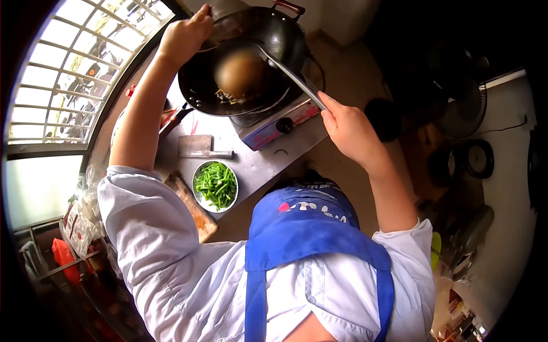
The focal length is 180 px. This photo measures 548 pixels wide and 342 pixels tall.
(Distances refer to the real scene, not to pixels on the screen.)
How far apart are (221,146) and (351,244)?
0.561m

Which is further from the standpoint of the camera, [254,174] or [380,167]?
[254,174]

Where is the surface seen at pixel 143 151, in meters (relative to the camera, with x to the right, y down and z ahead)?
(-0.205, -0.028, 0.217)

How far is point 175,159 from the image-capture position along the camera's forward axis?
26.40 inches

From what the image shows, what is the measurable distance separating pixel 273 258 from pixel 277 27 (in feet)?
1.624

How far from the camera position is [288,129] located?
1.726ft

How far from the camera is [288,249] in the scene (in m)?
0.212

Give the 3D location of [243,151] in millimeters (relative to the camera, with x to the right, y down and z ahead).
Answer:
(-114, -67, 635)

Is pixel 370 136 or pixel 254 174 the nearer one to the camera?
pixel 370 136

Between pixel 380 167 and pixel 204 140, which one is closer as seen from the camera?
pixel 380 167

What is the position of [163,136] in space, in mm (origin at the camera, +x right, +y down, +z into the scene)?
(-298, -89, 396)

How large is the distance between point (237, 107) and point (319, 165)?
0.942 metres

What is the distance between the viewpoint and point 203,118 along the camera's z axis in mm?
664

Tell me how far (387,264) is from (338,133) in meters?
0.218

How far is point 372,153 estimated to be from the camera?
0.236 m

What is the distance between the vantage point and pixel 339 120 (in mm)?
257

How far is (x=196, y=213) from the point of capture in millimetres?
643

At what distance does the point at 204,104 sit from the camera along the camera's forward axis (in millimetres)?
431

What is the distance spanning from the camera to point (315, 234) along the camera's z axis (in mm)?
231

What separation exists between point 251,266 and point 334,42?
57.35 inches

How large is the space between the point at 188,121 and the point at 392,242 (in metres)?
0.784
